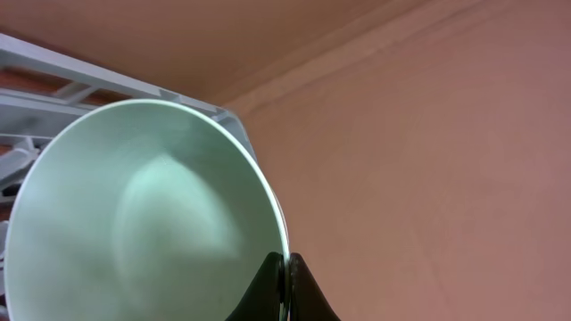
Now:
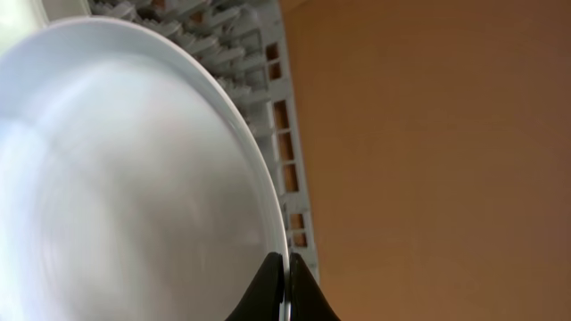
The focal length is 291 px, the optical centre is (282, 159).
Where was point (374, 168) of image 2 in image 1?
[396, 294]
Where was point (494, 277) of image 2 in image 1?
out of view
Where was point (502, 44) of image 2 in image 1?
[499, 139]
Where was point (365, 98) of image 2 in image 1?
[363, 210]
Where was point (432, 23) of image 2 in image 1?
[417, 122]
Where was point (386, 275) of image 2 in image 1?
out of view
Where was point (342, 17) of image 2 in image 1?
[312, 120]
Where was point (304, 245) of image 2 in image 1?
out of view
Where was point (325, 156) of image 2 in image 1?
[331, 286]
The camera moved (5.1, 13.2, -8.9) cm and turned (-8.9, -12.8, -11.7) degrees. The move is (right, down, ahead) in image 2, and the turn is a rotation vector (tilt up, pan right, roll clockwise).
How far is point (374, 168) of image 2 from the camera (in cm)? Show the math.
In image 1: (396, 294)
Lens distortion: small
Corrected for the turn = (396, 294) rotated by (8.9, 12.8, 11.7) degrees = (440, 281)
Parallax in y = 281 - 168 = 113 px
Pixels from centre = 281 - 159 = 122 px
Depth = (focal length * move down - pixels from centre * move ahead) / parallax = (291 * 13.2 - 122 * (-8.9)) / 113 = (3841.2 - (-1085.8)) / 113 = 4927 / 113 = 43.6 cm
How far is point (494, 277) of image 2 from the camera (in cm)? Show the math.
In image 1: out of view, so can't triangulate
Depth by eye: about 35.6 cm
